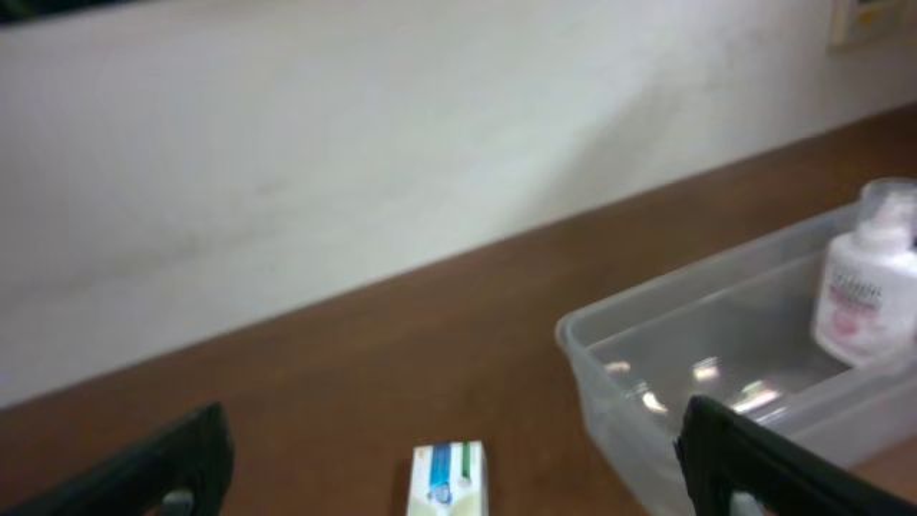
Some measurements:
Q1. If a conveyor moved the white cap at (883, 235) sideways until it reached the gripper, would it carry the white cap at (883, 235) right or left in the camera image?
A1. Left

Q2. Which side of the image, left or right, is farther from the container at (698, 334)?
A2. Left

